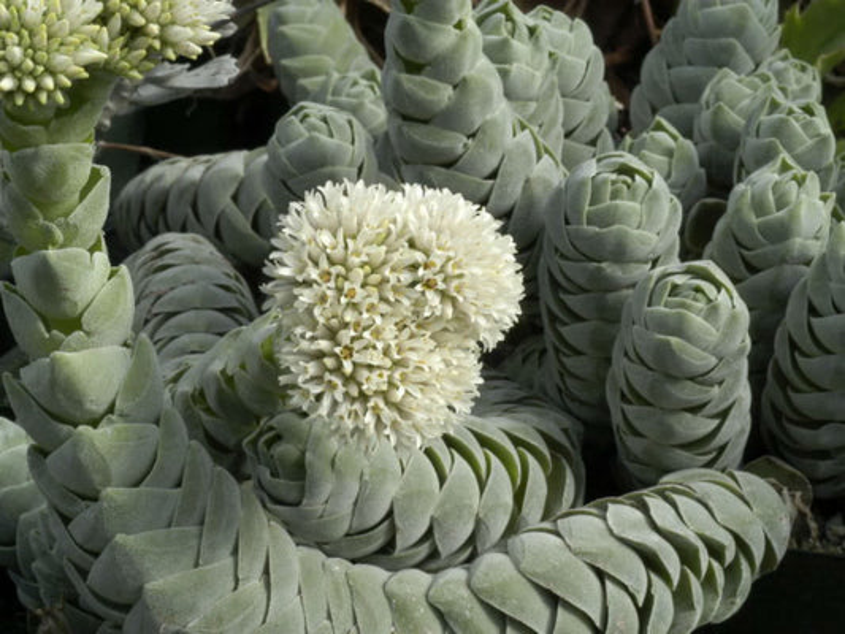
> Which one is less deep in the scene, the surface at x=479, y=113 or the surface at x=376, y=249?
surface at x=376, y=249
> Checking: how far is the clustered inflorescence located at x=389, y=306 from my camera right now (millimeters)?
289
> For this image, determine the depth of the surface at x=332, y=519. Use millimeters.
331
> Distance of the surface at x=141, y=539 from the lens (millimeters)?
315
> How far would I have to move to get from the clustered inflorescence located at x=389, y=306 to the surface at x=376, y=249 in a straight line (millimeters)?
9
